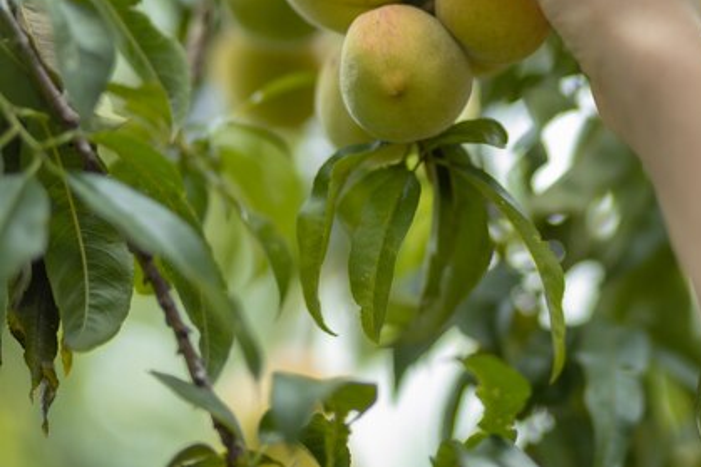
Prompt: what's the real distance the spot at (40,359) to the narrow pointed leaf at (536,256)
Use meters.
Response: Around 0.208 m.

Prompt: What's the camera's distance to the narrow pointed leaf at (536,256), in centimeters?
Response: Around 89.3 cm.

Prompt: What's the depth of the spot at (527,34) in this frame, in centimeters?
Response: Around 89.3 cm.

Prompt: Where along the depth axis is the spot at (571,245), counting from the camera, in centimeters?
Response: Around 119.7 cm.

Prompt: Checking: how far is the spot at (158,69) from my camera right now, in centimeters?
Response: Around 93.0 cm.

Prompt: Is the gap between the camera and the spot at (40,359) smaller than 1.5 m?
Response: Yes.

